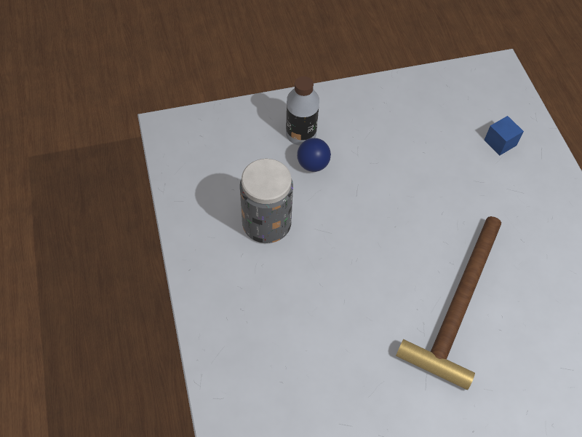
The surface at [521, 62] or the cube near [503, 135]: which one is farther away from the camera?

The surface at [521, 62], by depth.

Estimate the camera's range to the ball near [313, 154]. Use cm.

It's roughly 114 centimeters from the lens.

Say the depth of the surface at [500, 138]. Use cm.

Roughly 119 centimeters.

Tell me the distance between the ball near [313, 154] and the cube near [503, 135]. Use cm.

33 centimeters

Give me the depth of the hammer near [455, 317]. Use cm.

About 102 centimeters.

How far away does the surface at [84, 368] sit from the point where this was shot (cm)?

The depth is 161 centimeters.

